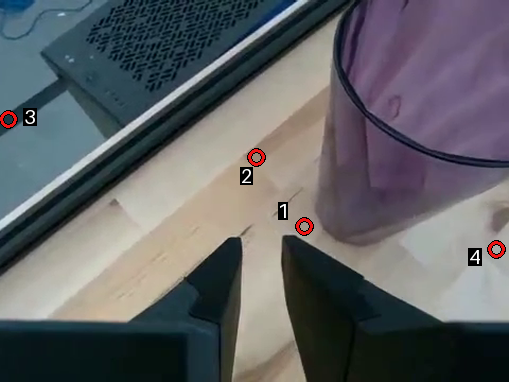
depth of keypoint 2 About 11.3 in.
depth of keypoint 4 About 10.0 in.
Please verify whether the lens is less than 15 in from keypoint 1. Yep.
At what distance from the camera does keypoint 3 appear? About 47.4 in.
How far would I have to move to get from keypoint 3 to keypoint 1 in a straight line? About 53.6 in.
